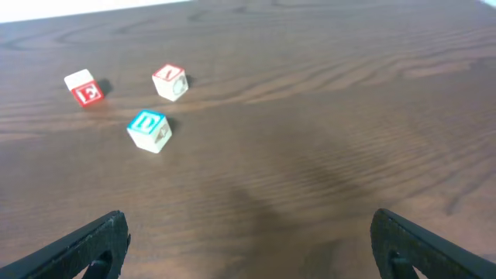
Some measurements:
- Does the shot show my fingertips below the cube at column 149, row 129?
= yes
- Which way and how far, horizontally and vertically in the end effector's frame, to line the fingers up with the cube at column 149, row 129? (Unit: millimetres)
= left: 99; down: 26
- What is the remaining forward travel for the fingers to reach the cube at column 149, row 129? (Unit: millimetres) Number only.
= 164
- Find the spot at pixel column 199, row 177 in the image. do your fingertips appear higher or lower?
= lower
